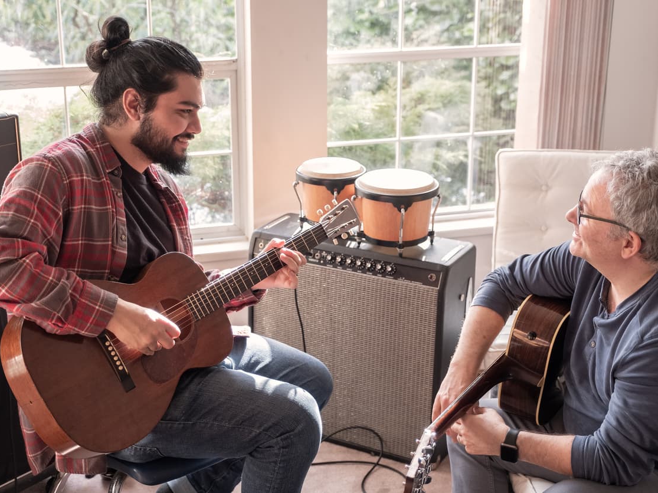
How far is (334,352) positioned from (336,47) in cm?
128

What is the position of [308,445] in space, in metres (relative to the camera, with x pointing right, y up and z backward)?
(-0.05, -0.48, -1.90)

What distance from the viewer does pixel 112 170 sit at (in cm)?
190

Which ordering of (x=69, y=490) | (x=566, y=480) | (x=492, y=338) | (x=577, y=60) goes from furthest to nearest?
(x=577, y=60)
(x=69, y=490)
(x=492, y=338)
(x=566, y=480)

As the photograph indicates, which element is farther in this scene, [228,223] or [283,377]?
[228,223]

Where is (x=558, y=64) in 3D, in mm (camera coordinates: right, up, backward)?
(915, 726, -3152)

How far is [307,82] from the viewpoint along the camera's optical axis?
3.04m

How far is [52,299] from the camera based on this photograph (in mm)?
1662

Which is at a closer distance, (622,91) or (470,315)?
(470,315)

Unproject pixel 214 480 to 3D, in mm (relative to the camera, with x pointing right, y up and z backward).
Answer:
(-303, -621, -2082)

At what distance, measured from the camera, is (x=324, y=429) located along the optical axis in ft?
9.36

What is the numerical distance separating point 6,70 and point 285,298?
1.26m

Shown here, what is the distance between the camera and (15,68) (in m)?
2.77

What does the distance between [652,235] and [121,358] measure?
3.96ft

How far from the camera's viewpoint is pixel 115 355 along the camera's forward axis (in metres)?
1.76

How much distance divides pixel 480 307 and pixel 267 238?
0.93 m

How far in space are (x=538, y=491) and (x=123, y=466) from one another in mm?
972

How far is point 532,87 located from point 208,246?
148 centimetres

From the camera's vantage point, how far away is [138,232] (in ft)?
6.41

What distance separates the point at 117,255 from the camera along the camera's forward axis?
6.12 feet

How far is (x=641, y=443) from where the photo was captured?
1661mm

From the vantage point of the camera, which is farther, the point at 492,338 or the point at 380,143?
the point at 380,143

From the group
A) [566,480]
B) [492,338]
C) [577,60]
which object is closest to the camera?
[566,480]
